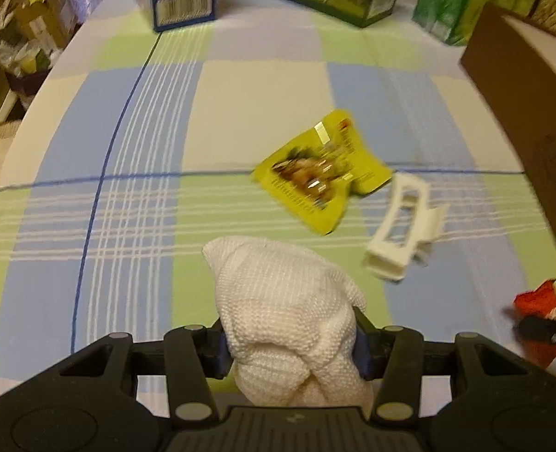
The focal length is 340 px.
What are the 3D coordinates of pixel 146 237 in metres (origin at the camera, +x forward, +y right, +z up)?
(0.242, -0.097, -0.008)

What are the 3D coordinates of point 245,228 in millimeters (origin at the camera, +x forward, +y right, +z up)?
(254, -24, -2)

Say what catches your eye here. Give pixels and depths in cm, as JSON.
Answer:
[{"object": "white cloth", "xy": [285, 301], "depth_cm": 11.8}]

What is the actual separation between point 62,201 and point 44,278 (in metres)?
0.069

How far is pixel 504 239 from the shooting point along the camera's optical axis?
27.0cm

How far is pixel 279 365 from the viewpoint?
113mm

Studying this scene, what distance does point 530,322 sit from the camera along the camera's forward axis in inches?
7.82

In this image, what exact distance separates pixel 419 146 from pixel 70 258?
0.329 metres

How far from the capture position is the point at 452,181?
0.985 ft

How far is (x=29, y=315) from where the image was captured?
19.8cm

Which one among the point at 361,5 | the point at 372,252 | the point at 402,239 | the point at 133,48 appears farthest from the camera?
the point at 361,5

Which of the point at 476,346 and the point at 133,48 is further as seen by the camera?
the point at 133,48

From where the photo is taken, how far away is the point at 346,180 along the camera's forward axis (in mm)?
267

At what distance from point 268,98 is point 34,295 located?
27.9 centimetres

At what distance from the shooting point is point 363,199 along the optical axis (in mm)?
278

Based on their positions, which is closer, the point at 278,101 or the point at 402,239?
the point at 402,239

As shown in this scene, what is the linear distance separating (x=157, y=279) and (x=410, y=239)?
0.178 meters

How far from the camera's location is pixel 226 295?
0.414 ft
